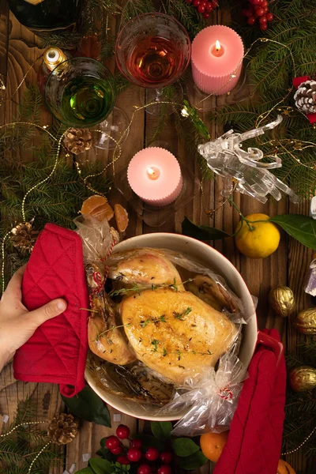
Query: For my lab report, what is the width of the candle holder at pixel (156, 211)?
A. 20 cm
B. 10 cm
Result: B
Query: Check whether the width of the green glass at pixel (80, 92) is under 20 cm.
A. Yes
B. No
Result: A
Query: Does the wine glass at pixel (152, 52) fit in 5 cm of space side to side?
A. No
B. Yes
Result: A
Query: i need the depth for the green glass at pixel (80, 92)
A. 51 cm
B. 231 cm
C. 109 cm
D. 24 cm
Result: C
